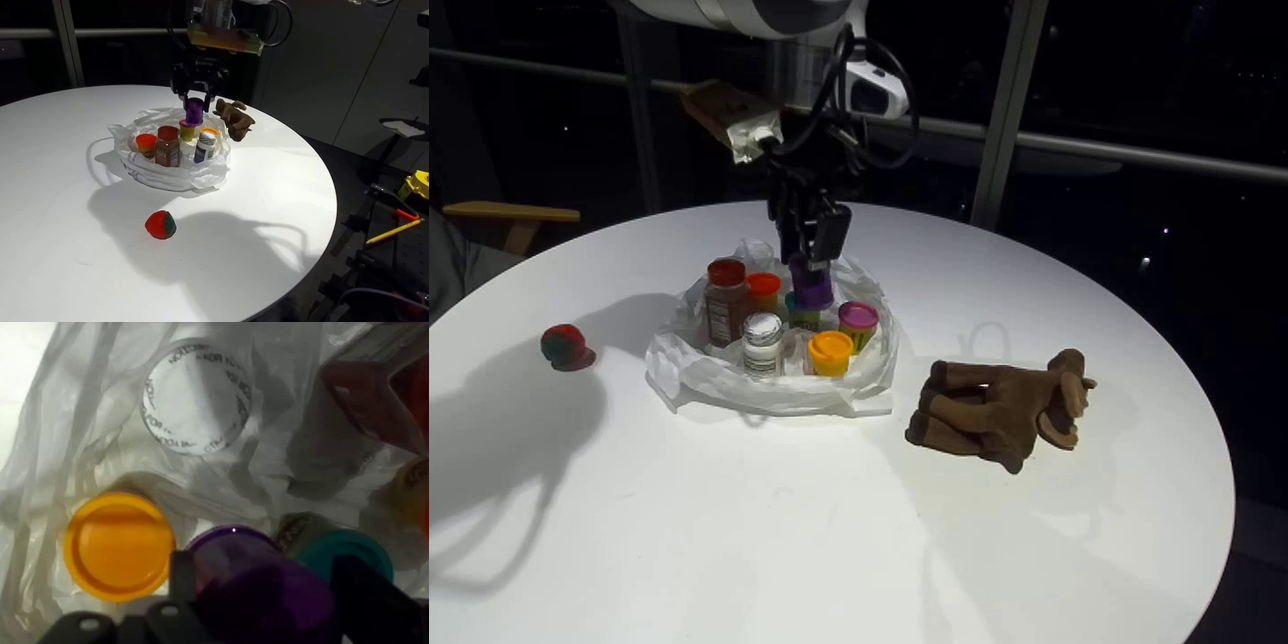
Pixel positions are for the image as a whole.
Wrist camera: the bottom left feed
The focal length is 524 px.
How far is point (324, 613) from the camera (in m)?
0.149
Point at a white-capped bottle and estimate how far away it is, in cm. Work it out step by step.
Pixel: (197, 396)
Opposite edges: (147, 375), (245, 426)
Span in pixels = √((245 - 147)² + (426 - 375)²) = 110 px
Physical span ≈ 4.0 cm
Distance from the camera = focal length · physical span / span in pixels = 524 · 4.0 / 110 = 19.1 cm
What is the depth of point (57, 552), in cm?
26.1
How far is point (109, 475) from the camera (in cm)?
28.1
